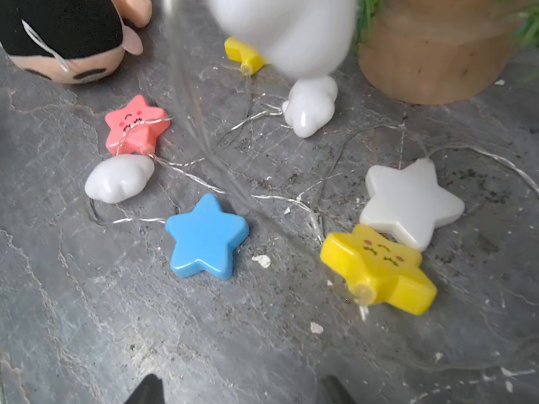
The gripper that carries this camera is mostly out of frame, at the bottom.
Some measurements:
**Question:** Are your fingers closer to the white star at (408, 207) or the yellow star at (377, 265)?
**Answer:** yellow star

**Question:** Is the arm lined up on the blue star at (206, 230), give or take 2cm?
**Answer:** nope

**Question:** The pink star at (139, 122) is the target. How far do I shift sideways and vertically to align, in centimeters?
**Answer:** 9.2 left, then 3.5 up

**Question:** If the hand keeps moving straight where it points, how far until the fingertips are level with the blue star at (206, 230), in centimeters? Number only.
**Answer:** 11.9

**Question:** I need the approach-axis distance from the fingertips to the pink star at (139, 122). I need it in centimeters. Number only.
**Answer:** 20.6

